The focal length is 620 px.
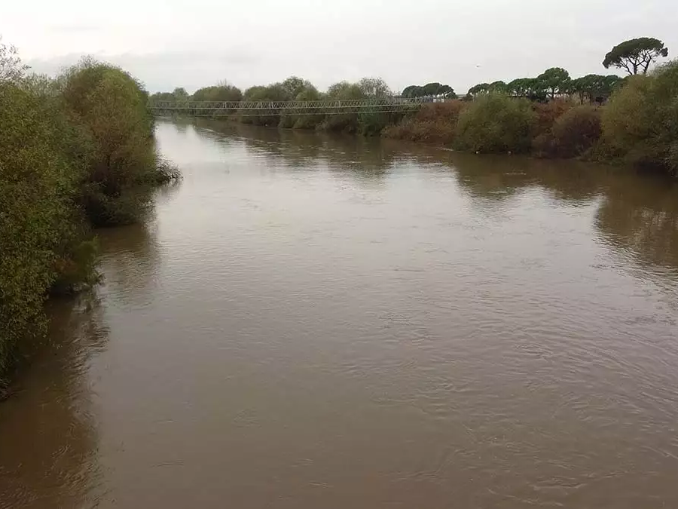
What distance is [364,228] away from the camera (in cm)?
2535

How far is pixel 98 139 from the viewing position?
2562cm

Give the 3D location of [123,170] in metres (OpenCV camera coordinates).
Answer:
(-9.28, -3.59, 26.50)

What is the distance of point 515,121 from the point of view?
52788mm

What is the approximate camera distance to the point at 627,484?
9.43m

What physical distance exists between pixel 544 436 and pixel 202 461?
18.9ft

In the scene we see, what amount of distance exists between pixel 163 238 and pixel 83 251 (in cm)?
657

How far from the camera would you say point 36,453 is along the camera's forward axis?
10083mm

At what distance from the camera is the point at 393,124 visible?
77437mm

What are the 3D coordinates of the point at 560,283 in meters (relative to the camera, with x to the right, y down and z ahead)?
(6.56, 0.85, 18.35)

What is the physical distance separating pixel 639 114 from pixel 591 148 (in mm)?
6662

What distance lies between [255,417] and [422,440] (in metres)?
3.06

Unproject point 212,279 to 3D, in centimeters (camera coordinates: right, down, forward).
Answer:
(-382, 75, 1867)

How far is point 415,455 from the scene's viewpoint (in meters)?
10.1

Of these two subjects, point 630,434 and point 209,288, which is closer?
point 630,434

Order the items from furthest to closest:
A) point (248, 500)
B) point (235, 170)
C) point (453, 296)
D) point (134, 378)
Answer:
1. point (235, 170)
2. point (453, 296)
3. point (134, 378)
4. point (248, 500)

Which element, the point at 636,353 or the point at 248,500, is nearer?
the point at 248,500

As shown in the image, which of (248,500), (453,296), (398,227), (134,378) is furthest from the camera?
(398,227)

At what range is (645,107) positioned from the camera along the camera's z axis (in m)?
40.1

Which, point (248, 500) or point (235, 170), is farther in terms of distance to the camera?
point (235, 170)

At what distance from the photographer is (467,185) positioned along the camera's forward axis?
37.4 m

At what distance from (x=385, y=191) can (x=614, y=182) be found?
14.4 m

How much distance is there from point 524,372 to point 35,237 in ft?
33.9
